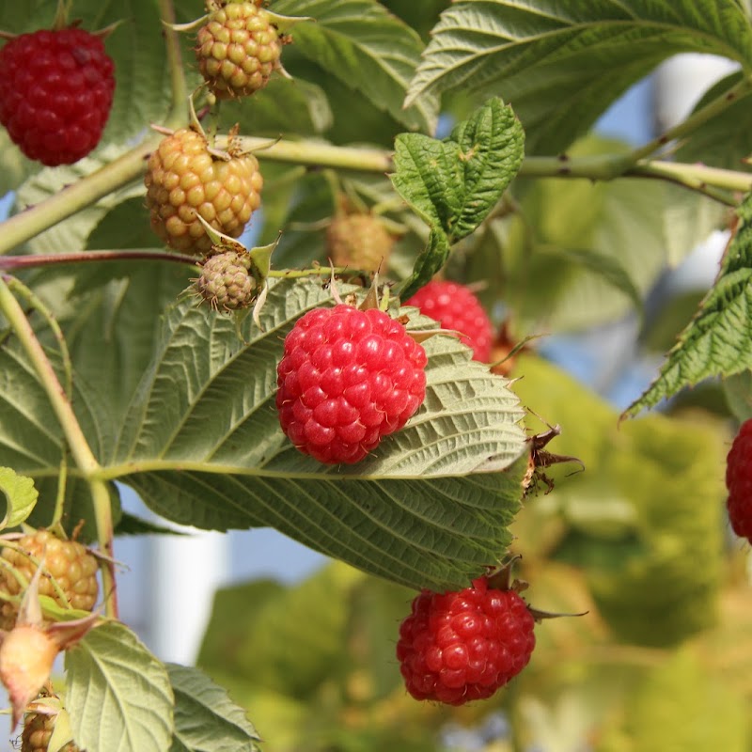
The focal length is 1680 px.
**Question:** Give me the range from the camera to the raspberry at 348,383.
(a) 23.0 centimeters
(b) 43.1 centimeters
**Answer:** (a)

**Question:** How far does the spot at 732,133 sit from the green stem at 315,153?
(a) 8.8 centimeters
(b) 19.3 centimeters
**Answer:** (a)

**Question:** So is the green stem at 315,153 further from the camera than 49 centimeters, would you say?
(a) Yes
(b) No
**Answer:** (b)

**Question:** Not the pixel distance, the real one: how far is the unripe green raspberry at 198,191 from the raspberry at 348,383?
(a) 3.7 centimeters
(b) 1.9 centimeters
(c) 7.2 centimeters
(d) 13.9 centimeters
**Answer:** (a)

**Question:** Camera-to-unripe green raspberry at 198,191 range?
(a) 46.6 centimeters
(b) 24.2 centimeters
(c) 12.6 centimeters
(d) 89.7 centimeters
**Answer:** (b)

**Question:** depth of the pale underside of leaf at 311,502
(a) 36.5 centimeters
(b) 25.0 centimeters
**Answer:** (b)

